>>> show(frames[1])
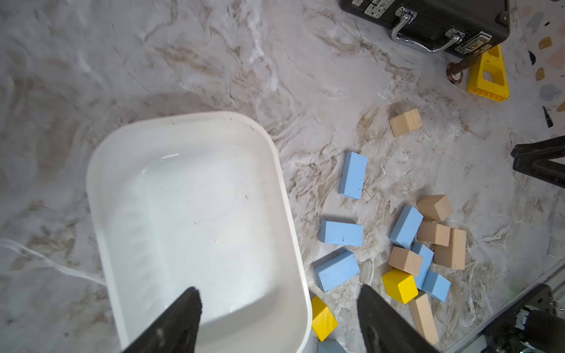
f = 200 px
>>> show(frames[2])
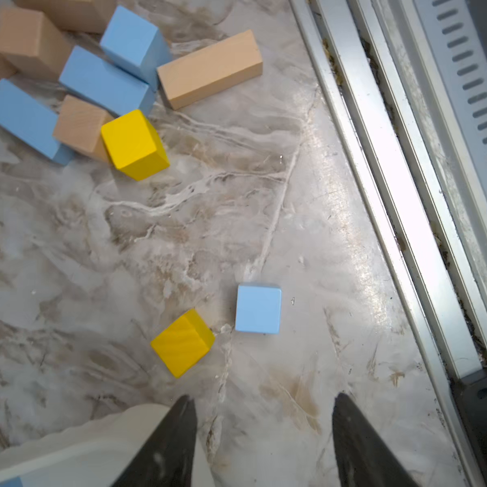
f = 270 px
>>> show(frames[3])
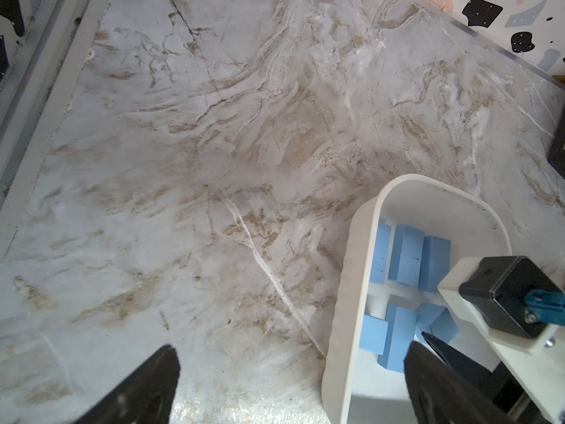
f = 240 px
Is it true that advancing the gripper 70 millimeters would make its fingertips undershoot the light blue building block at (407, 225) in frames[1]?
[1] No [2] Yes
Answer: 2
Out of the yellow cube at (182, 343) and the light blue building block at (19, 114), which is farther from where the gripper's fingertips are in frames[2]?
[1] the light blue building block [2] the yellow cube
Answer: 1
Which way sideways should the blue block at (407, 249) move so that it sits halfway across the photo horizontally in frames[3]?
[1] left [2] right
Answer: 1
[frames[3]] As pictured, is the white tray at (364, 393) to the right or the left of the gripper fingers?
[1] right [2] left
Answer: 1
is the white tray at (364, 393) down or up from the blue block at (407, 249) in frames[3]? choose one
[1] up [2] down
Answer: 2
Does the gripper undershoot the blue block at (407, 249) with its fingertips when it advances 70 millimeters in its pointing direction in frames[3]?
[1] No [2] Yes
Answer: 2
